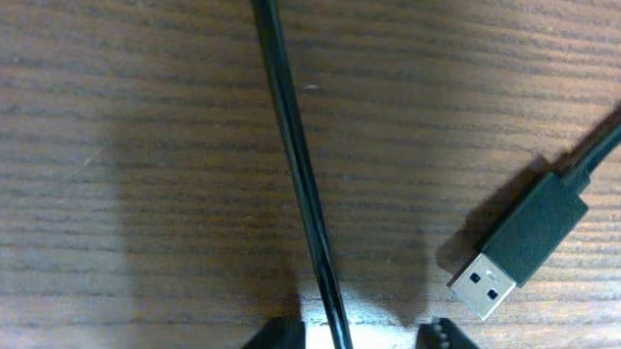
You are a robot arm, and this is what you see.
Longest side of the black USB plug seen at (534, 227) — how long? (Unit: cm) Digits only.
3.9
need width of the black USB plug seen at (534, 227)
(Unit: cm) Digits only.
1.4
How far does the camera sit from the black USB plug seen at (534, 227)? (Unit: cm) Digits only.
9.7
